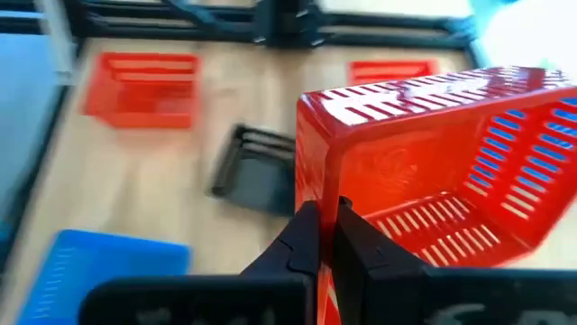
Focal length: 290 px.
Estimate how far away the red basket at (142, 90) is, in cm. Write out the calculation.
Physical span ≈ 12.3 cm
Opposite edges: (140, 127), (142, 53)
Span in pixels = √((142 - 140)² + (127 - 53)²) = 74 px
Depth = focal length · physical span / span in pixels = 290 · 12.3 / 74 = 48.2 cm
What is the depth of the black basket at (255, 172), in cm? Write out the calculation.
Physical span ≈ 11.6 cm
Opposite edges: (250, 208), (270, 133)
Span in pixels = √((270 - 250)² + (208 - 133)²) = 78 px
Depth = focal length · physical span / span in pixels = 290 · 11.6 / 78 = 43.1 cm
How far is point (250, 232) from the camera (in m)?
0.409
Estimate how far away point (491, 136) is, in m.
0.178
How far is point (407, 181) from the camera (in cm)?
18.3
